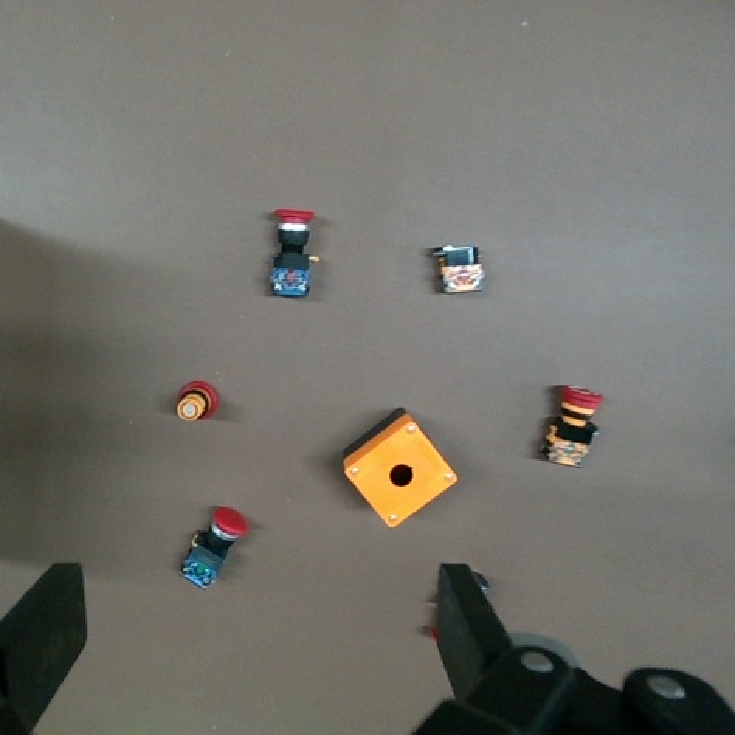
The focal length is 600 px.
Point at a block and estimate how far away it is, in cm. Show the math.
Position in the image: (394, 465)
Edges: (362, 495), (431, 442)
Apparent size = sqrt((431 - 362)^2 + (495 - 442)^2) = 87 px
Real size: about 7.9 cm
Depth = focal length * real size / apparent size = 600 * 7.9 / 87 = 54.5 cm
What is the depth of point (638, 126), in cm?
55.2
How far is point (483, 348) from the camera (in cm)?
58.8
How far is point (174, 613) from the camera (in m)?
0.636
